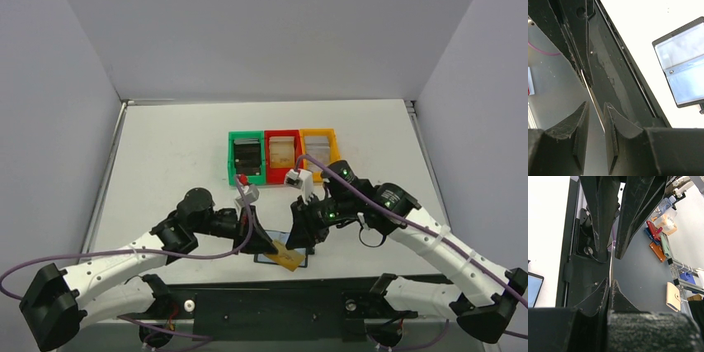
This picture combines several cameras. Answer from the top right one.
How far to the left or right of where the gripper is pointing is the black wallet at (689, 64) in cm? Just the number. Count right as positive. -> 18.5
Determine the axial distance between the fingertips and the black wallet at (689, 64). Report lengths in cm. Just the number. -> 14.2
